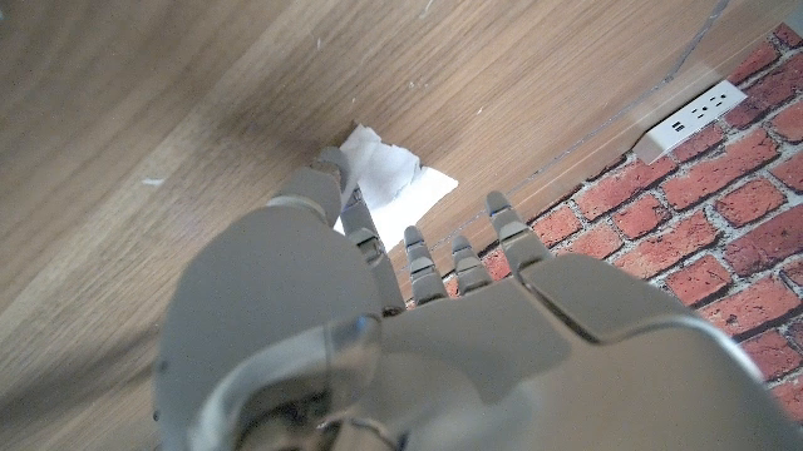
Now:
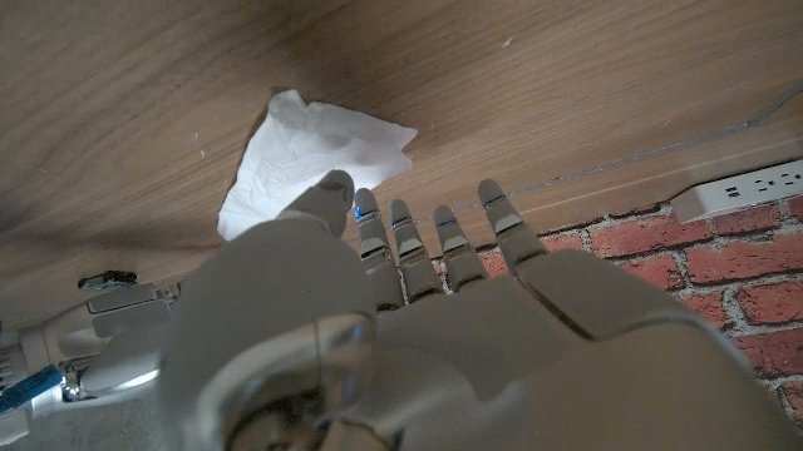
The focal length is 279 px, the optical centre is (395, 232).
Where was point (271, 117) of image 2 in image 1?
hidden
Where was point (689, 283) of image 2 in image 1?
[674, 212]
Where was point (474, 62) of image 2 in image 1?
[461, 129]
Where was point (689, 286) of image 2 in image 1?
[675, 214]
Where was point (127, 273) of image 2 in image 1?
hidden
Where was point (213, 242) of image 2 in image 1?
hidden
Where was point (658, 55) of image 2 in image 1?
[583, 73]
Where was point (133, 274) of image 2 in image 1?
hidden
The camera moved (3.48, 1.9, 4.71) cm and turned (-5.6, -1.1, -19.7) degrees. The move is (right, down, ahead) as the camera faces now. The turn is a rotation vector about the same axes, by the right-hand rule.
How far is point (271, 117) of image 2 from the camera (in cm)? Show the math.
In image 1: hidden, so can't triangulate
Depth by eye ≈ 17.3 cm
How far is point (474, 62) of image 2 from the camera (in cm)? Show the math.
In image 1: (461, 129)
Lens distortion: small, but non-square pixels can throw off triangulation
Depth by eye ≈ 16.1 cm
